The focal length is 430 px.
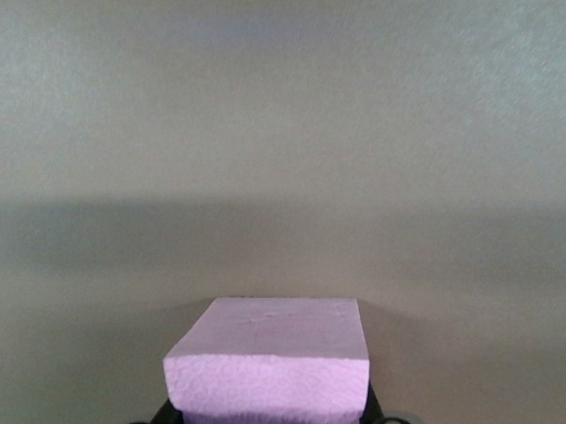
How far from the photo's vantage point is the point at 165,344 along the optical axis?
19.4 centimetres

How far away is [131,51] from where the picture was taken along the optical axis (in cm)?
17.6

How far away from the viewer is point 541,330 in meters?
0.17

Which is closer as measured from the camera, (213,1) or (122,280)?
(213,1)

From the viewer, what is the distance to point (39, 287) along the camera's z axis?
0.20 metres

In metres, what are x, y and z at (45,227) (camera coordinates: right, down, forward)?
(-0.105, 0.007, 0.194)

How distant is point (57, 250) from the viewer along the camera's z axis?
195 millimetres

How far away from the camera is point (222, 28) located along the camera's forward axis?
169mm

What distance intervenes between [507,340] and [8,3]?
0.24 m

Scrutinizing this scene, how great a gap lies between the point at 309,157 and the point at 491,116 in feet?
0.23

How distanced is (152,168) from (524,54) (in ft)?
0.49

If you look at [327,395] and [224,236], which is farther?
[224,236]

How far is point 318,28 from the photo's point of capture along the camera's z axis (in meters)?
0.16

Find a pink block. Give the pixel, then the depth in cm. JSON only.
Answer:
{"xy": [268, 368], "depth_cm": 11.8}

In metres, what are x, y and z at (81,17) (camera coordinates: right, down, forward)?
(-0.080, -0.078, 0.177)

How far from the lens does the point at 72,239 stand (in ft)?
0.63

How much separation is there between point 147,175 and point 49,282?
7.1cm

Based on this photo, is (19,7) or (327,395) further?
(19,7)
